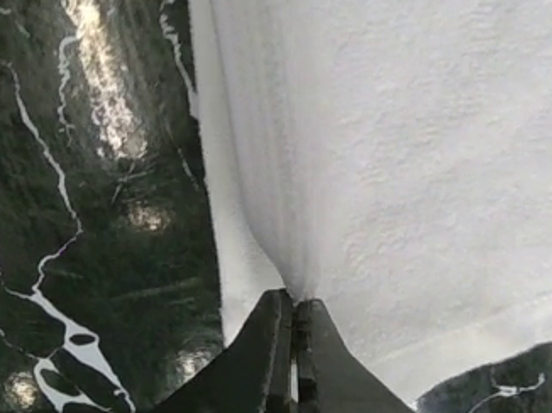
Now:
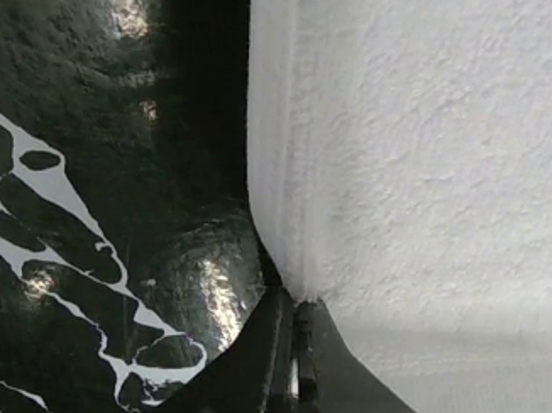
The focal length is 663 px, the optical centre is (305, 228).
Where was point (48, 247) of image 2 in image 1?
[82, 393]
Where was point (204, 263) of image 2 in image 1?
hidden
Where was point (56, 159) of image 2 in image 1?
[93, 339]
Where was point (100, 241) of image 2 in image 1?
[118, 389]
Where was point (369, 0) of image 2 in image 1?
[290, 248]
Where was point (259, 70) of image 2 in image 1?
[224, 286]
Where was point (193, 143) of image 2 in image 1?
[182, 327]
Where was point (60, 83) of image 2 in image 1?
[99, 295]
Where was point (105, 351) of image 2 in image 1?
out of view
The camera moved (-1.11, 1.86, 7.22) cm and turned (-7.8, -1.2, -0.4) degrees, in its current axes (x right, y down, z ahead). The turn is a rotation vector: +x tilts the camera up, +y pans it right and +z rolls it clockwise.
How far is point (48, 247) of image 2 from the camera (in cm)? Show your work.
Match in image 1: (82, 393)
Lens distortion: small
With the camera's turn undone = (82, 393) rotated by (7.8, 1.2, 0.4) degrees = (102, 298)
Parallax in x = 102 - 48 = 54 px
Pixels from centre = 102 - 305 = -203 px
Depth = (focal length × move right - pixels from centre × move ahead) / parallax = (663 × (-1.11) - (-203) × 7.22) / 54 = (-735.93 - (-1465.66)) / 54 = 729.73 / 54 = 13.5 cm
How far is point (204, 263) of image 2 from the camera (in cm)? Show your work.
Match in image 1: hidden, so can't triangulate
Depth by eye ≈ 14.6 cm
